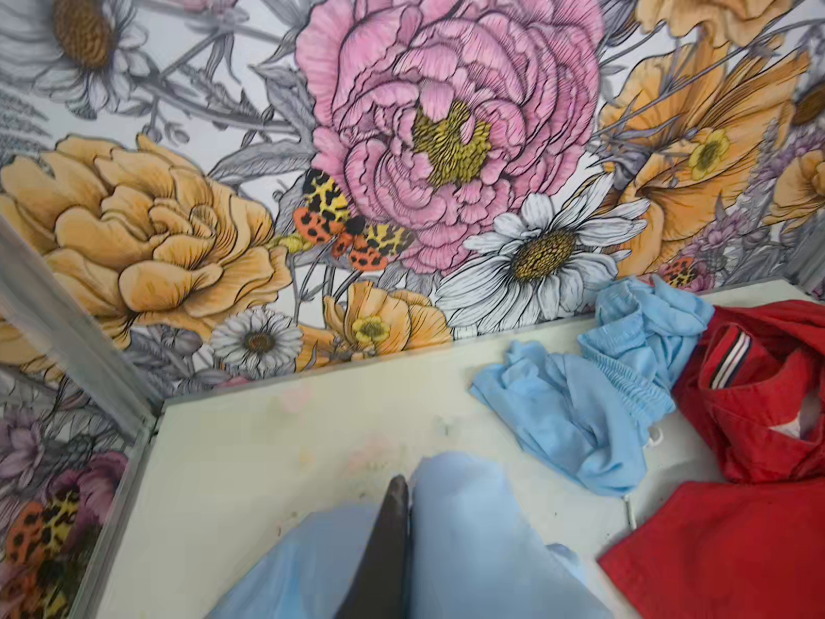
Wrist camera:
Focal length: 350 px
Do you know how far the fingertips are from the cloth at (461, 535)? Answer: The cloth at (461, 535) is 2.3 centimetres away.
